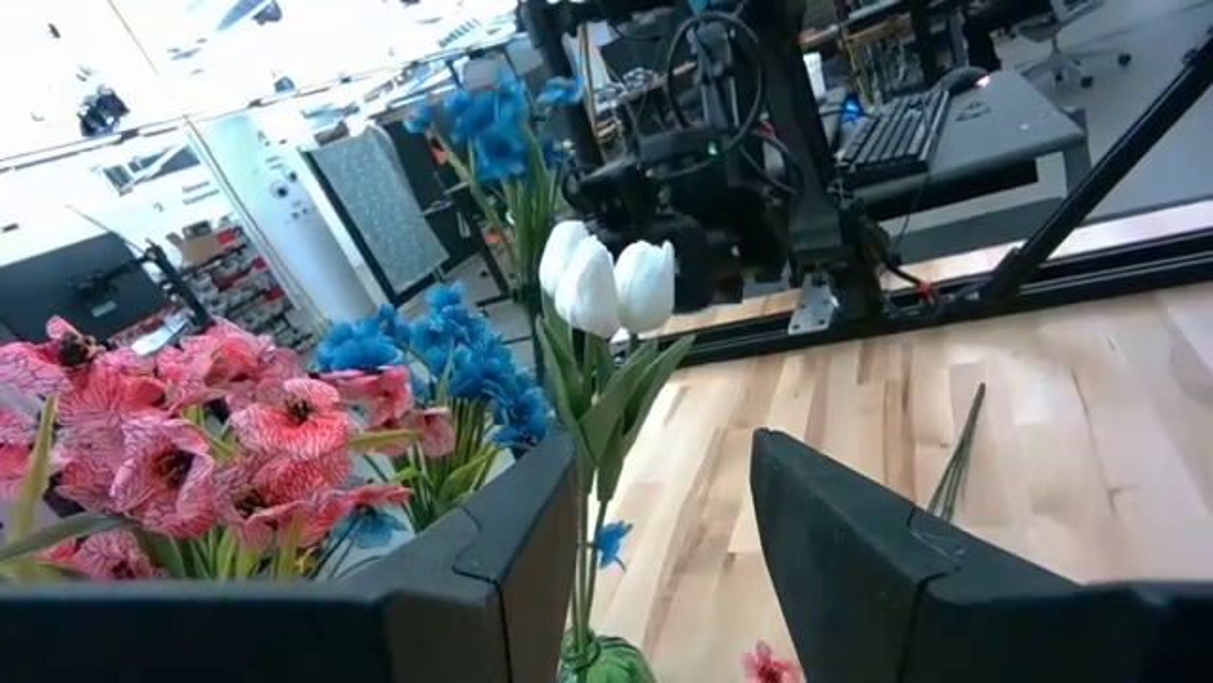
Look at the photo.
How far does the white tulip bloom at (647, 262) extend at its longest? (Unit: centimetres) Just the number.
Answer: 4.3
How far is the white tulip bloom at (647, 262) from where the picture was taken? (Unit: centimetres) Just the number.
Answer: 29.5
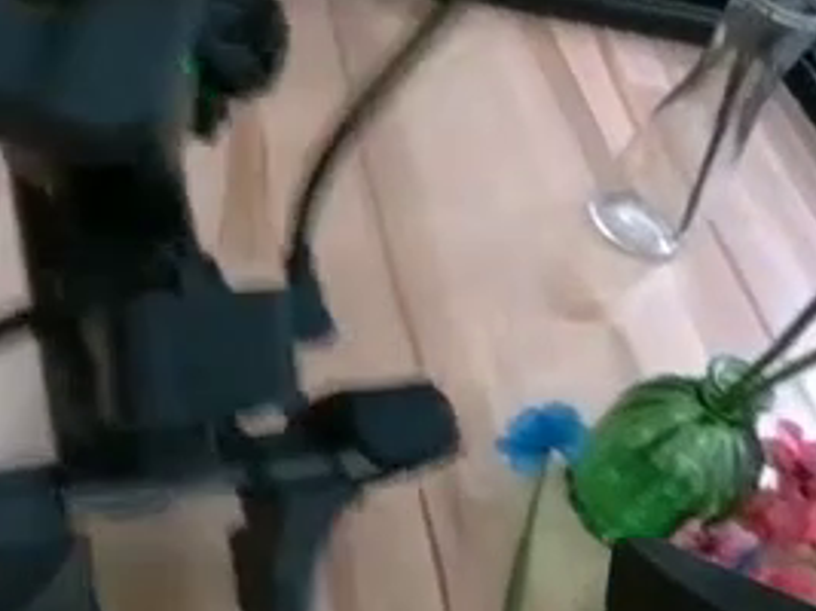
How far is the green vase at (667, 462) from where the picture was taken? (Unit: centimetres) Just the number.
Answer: 37.7
